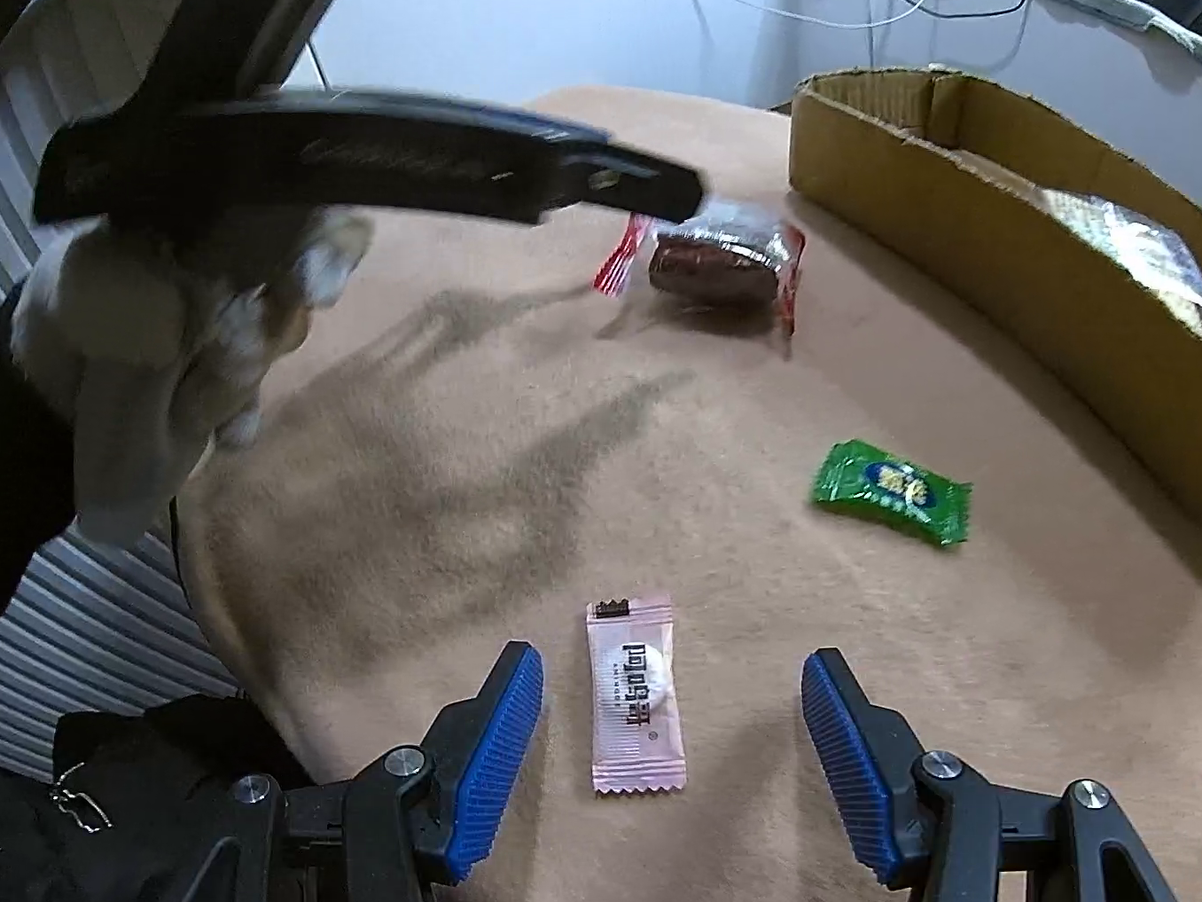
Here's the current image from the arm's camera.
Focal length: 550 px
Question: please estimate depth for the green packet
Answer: approximately 14.7 centimeters

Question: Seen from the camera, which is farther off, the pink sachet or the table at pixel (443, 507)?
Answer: the table

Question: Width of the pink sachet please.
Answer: approximately 2.0 centimeters

